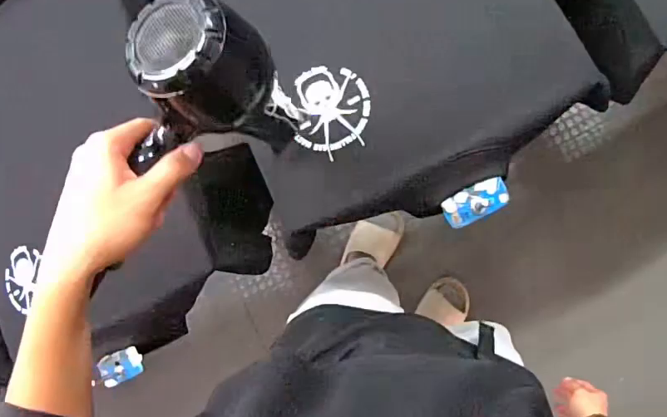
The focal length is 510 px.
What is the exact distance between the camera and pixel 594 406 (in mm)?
584

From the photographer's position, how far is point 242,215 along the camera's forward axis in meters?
0.661

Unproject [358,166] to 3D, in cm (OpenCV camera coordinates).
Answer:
(2.8, -4.7, 57.5)

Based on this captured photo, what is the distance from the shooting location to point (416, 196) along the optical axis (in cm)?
57.2

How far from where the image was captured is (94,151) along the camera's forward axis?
314mm

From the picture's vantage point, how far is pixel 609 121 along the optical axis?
4.041 ft

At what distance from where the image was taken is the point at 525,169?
135.4 cm

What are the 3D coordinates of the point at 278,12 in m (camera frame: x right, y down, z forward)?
(-0.070, -0.242, 0.601)

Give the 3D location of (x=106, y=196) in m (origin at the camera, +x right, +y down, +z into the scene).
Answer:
(-0.146, -0.008, 0.305)

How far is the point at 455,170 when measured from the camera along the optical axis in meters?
0.560

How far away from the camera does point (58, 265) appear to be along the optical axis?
291mm

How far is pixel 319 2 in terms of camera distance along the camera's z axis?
23.28 inches
